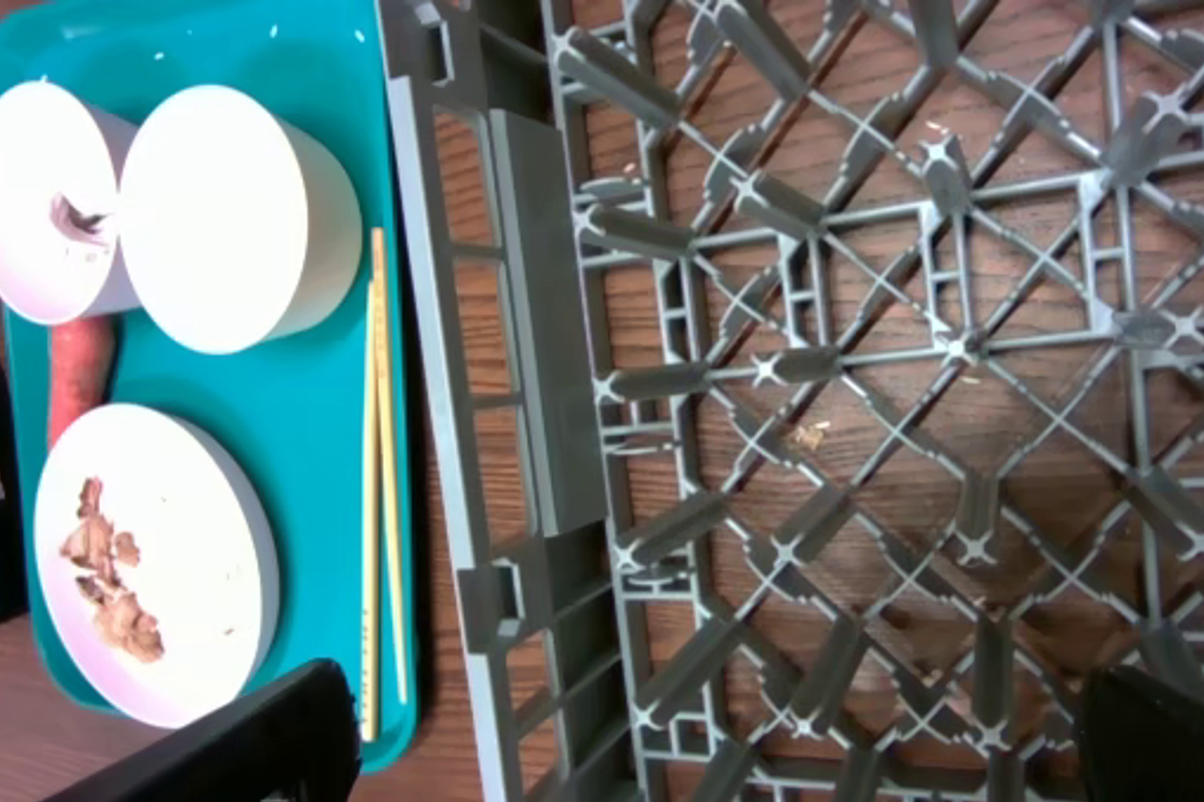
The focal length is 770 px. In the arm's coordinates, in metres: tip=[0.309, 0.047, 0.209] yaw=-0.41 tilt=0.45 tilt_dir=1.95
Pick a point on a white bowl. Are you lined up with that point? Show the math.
White bowl: at (237, 197)
Spot straight below the gripper: (901, 454)
Gap right in the image ≈ -0.292 m
Gap up in the image ≈ 0.107 m
Image right, in the arm's axes = (cos(yaw), sin(yaw)) = (cos(-0.41), sin(-0.41)) = (0.917, -0.399)
Image up, in the arm's axes = (-sin(yaw), cos(yaw)) = (0.399, 0.917)
Move = gap right × image right + gap up × image up = -0.292 × (0.917, -0.399) + 0.107 × (0.399, 0.917) = (-0.225, 0.215) m
Goal = tip + move = (0.309, 0.047) + (-0.225, 0.215) = (0.084, 0.262) m
Distance to move = √((-0.225)² + 0.215²) = 0.311 m
Lined up (within 0.02 m)? 0.311 ≥ 0.02, so no
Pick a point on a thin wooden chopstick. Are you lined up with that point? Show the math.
Thin wooden chopstick: at (379, 247)
Spot straight below the gripper: (901, 454)
Gap right in the image ≈ -0.248 m
Gap up in the image ≈ 0.087 m
Image right, in the arm's axes = (cos(yaw), sin(yaw)) = (cos(-0.41), sin(-0.41)) = (0.917, -0.399)
Image up, in the arm's axes = (-sin(yaw), cos(yaw)) = (0.399, 0.917)
Move = gap right × image right + gap up × image up = -0.248 × (0.917, -0.399) + 0.087 × (0.399, 0.917) = (-0.193, 0.179) m
Goal = tip + move = (0.309, 0.047) + (-0.193, 0.179) = (0.116, 0.226) m
Distance to move = √((-0.193)² + 0.179²) = 0.263 m
Lined up (within 0.02 m)? 0.263 ≥ 0.02, so no
